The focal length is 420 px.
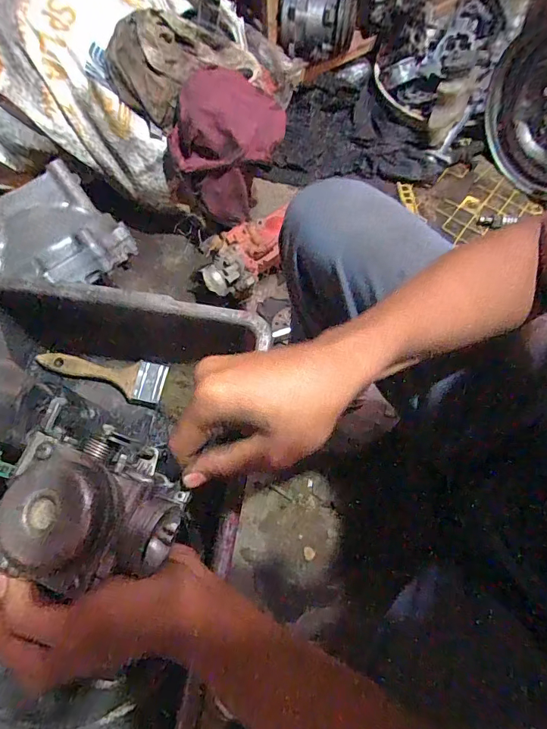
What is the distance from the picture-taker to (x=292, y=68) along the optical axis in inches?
41.52

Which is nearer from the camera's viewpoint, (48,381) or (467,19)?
(48,381)

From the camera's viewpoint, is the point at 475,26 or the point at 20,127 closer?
the point at 20,127

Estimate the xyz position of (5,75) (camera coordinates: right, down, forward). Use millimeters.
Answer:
(-491, -530, 775)

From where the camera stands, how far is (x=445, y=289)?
33.6 centimetres

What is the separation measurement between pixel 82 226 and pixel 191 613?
0.54 m

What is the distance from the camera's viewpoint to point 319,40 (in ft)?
3.51

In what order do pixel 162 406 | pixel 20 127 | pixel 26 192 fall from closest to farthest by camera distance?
pixel 162 406
pixel 26 192
pixel 20 127

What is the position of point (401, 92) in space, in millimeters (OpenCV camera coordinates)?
(335, -714, 1110)

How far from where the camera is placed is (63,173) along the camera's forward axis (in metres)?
0.59

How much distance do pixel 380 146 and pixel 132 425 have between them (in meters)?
0.95

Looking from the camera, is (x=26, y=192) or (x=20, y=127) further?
(x=20, y=127)

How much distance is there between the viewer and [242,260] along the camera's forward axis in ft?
2.79

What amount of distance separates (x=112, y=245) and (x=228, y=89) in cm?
39.5

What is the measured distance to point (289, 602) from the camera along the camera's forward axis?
2.328ft

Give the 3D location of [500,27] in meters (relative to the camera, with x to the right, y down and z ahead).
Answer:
(0.614, -0.911, 1.142)

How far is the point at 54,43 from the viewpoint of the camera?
74.5 cm

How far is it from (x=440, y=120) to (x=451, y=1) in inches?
18.70

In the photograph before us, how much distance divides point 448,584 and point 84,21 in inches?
42.19

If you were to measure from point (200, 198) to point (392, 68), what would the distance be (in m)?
0.66

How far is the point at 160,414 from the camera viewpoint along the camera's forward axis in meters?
0.46

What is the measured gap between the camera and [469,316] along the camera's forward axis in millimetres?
314

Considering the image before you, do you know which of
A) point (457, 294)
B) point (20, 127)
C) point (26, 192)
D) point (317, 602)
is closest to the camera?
point (457, 294)
